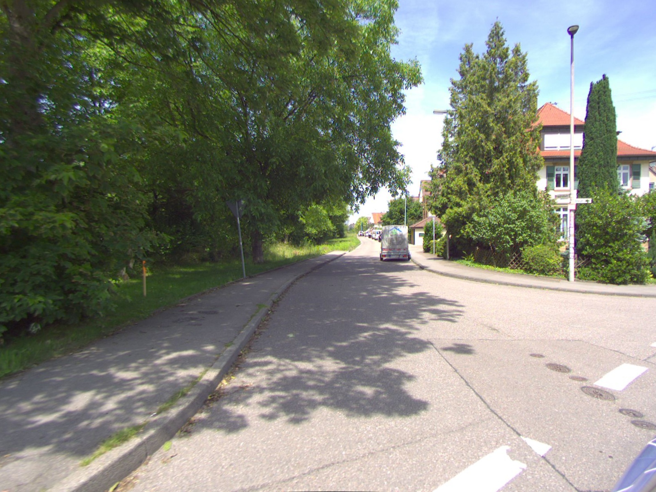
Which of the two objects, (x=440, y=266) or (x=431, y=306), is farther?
(x=440, y=266)

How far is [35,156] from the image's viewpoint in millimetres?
4882

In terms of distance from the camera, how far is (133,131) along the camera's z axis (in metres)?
4.89

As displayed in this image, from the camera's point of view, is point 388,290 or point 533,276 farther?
point 533,276

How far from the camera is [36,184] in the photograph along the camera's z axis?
16.4 feet

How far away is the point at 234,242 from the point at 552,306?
23.6 meters

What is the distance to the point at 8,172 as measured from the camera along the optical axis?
4.66 metres

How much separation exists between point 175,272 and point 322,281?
251 inches

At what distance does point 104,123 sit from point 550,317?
8.46 m

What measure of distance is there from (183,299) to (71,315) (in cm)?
395

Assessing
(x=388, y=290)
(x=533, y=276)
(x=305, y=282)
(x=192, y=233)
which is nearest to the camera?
(x=388, y=290)

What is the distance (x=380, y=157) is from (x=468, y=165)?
596 centimetres

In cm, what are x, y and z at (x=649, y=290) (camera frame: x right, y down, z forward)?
(1018, 134, 1273)

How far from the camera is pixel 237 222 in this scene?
16904 mm

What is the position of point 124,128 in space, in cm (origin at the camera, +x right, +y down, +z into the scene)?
(-228, -127, 458)

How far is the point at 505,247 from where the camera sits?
16403mm

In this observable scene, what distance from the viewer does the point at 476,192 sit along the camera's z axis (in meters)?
18.7

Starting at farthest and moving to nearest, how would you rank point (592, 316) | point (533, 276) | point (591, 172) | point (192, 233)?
point (192, 233)
point (591, 172)
point (533, 276)
point (592, 316)

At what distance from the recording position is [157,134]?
5007 mm

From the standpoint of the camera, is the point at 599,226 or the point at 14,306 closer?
the point at 14,306

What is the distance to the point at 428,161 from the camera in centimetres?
2207

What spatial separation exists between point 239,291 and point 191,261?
459 inches

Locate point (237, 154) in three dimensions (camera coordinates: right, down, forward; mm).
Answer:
(-3566, -3462, 16065)
